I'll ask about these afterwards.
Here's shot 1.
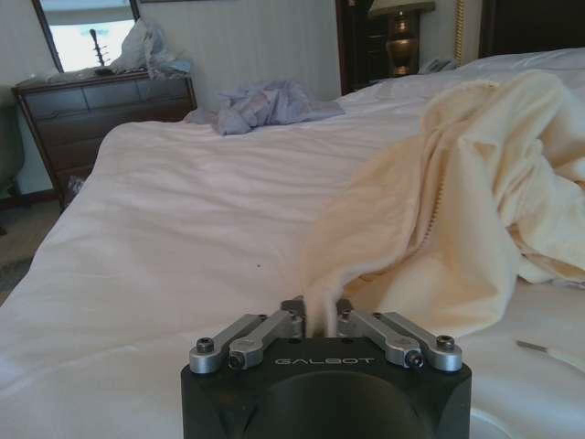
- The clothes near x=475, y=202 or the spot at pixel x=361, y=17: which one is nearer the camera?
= clothes near x=475, y=202
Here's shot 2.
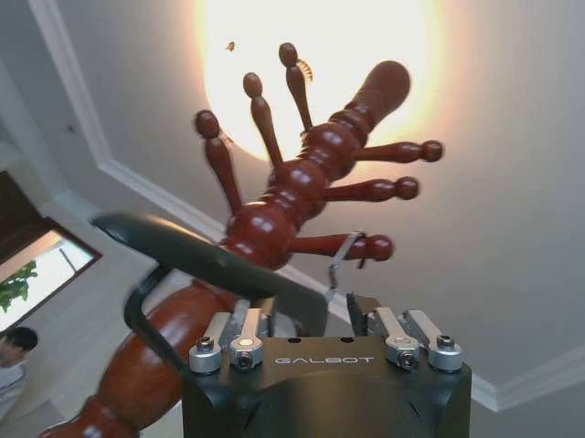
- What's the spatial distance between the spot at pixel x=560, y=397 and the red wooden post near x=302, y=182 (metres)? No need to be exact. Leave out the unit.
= 2.5
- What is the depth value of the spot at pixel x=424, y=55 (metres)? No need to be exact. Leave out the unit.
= 1.4
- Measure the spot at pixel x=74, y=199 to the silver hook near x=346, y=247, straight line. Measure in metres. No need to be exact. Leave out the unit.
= 4.8
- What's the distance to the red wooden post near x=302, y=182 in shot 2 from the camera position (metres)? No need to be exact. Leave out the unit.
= 0.5
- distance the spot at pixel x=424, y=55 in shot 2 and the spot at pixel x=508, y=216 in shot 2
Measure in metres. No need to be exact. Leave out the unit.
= 0.8
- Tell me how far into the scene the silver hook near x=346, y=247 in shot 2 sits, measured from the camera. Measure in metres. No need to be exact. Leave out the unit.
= 0.4
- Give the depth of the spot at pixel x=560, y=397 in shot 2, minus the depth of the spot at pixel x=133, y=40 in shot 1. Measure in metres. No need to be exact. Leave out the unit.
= -0.5
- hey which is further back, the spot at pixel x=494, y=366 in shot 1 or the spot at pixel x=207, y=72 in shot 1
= spot at pixel x=207, y=72 in shot 1
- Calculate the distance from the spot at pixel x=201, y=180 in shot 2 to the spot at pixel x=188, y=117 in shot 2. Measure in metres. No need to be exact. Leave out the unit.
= 0.6
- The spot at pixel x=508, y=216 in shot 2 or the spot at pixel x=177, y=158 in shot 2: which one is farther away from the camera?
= spot at pixel x=177, y=158 in shot 2
